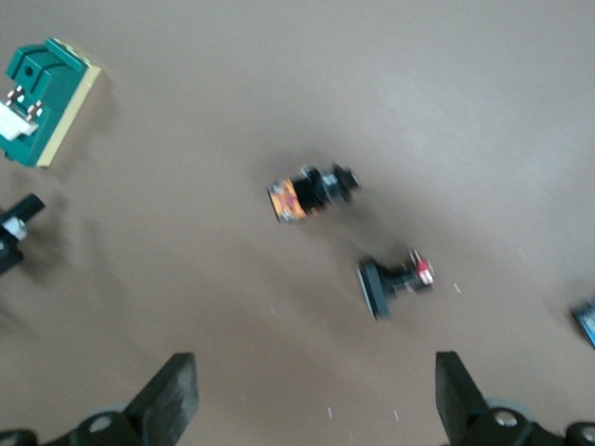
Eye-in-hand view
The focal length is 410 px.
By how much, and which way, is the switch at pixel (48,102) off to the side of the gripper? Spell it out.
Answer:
twenty-six centimetres left
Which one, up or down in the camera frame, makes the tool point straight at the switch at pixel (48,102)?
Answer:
up
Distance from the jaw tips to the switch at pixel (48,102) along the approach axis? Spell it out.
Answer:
twenty-three centimetres
